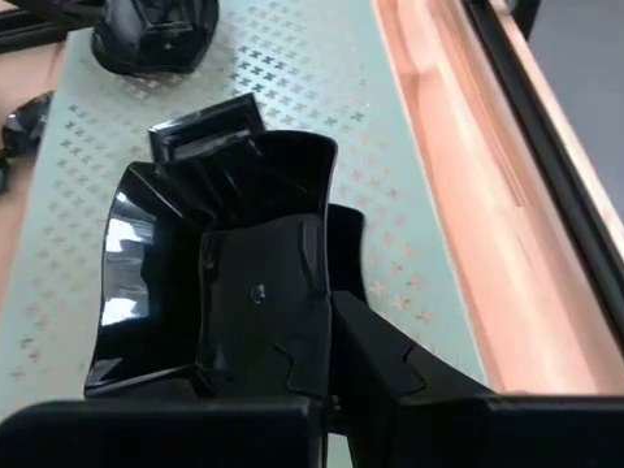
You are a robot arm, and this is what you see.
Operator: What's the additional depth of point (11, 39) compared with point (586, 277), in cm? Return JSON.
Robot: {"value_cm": 24.7}
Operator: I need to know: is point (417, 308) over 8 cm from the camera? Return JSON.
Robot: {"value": true}
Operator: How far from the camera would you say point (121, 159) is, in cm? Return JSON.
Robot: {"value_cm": 25.1}
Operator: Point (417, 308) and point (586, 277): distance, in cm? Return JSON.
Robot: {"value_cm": 22.4}
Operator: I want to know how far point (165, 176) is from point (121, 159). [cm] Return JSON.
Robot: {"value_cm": 12.4}
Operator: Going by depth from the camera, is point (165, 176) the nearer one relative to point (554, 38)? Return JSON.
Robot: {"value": true}
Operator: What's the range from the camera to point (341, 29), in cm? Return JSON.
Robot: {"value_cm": 27.9}
